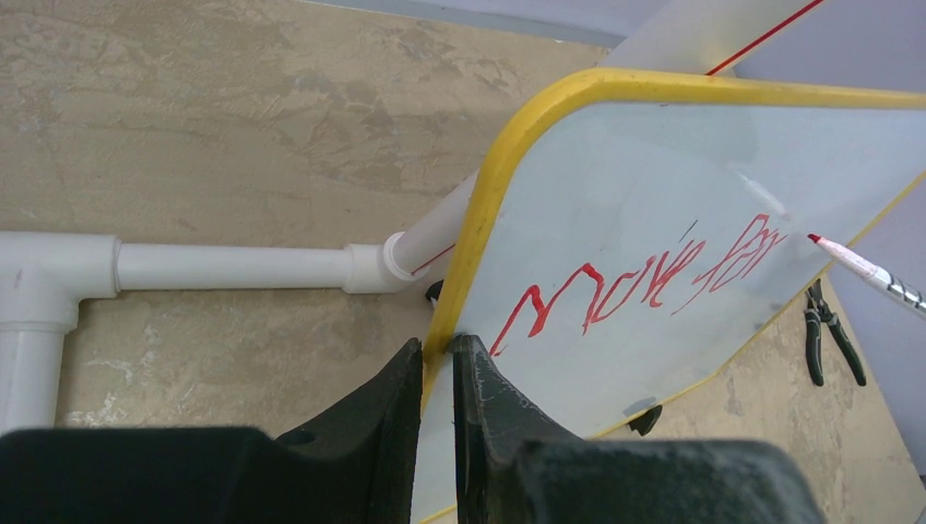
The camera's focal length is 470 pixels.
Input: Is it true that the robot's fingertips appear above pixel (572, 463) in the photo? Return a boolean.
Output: true
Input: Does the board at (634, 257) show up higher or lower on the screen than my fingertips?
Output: higher
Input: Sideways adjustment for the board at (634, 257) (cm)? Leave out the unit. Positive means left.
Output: -6.9
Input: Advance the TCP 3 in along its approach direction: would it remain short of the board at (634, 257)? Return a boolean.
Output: false
